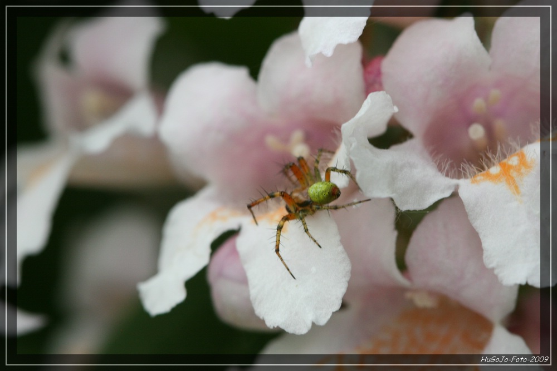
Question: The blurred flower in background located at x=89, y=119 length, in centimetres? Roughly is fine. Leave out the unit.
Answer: 3

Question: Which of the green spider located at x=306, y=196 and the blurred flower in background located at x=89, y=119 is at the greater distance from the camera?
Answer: blurred flower in background

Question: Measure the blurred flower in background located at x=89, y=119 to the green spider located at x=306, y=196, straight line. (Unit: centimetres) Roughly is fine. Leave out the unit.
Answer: 4

